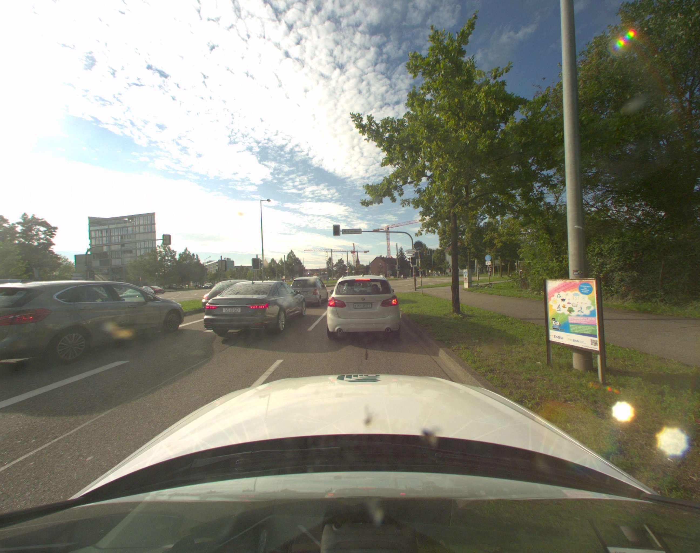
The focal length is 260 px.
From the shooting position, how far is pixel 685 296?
21.5 feet

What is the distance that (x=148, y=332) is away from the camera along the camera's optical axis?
22.2 ft

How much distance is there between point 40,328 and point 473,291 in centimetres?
1885

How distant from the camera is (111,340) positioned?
588cm

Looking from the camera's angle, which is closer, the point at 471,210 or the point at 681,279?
the point at 681,279

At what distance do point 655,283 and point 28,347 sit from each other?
1405cm

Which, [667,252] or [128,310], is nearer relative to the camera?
[128,310]

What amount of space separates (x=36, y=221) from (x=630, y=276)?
80.8 m

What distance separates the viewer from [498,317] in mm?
7394

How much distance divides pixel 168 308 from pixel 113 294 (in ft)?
5.08

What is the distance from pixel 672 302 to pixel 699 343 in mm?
3626

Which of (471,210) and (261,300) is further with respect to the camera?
(471,210)

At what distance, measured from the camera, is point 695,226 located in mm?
7082

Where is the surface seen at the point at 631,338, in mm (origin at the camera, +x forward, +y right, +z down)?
(4814, 5088, 1151)

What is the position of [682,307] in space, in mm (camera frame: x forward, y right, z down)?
(6560, 8197, 802)

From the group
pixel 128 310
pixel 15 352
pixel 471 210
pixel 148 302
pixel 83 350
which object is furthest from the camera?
pixel 471 210

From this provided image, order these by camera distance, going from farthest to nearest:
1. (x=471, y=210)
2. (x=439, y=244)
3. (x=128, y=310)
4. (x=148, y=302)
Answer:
(x=439, y=244) > (x=471, y=210) > (x=148, y=302) > (x=128, y=310)

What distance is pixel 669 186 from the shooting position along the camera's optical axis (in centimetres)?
678

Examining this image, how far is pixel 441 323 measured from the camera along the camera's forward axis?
6.94m

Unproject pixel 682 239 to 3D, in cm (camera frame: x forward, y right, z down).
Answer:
(682, 852, -91)

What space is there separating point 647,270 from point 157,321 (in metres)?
14.1

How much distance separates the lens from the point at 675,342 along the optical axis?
439cm

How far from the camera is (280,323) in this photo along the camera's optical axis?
23.7ft
